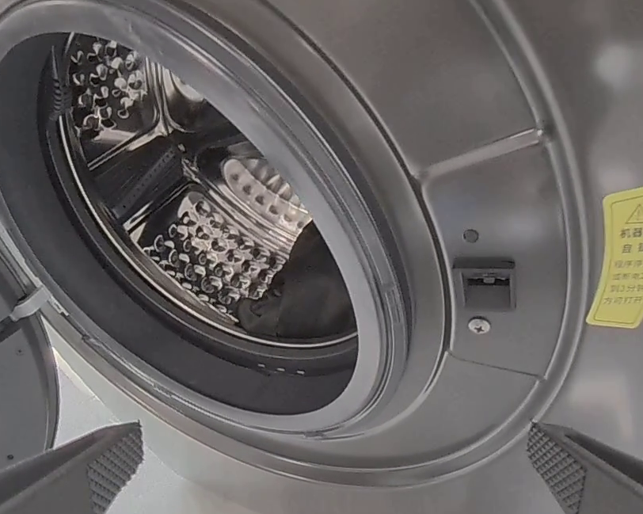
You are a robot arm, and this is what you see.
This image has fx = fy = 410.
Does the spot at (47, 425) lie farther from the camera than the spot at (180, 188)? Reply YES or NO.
NO
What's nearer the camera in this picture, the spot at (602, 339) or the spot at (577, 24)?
The spot at (577, 24)
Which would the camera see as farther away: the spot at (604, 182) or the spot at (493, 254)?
The spot at (493, 254)
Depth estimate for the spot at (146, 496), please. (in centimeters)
61.7 cm
